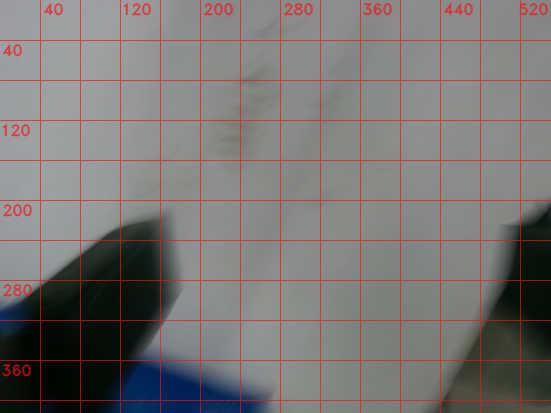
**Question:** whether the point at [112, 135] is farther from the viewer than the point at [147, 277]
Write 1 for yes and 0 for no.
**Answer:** 1

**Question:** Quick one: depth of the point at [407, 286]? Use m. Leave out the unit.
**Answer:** 0.299

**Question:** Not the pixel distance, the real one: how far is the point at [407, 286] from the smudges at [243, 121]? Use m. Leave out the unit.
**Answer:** 0.186

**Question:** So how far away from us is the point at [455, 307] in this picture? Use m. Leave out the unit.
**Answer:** 0.298

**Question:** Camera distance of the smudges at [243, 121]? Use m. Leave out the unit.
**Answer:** 0.287

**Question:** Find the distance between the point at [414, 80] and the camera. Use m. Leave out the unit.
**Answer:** 0.265

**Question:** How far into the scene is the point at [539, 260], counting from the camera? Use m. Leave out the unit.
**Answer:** 0.079

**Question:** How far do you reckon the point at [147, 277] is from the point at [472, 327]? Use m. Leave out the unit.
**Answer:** 0.301

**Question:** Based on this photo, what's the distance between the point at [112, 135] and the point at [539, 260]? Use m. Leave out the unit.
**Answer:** 0.299

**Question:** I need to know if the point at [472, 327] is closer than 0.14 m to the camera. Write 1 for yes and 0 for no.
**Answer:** 0

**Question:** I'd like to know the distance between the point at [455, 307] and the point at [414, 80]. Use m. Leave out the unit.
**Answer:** 0.184

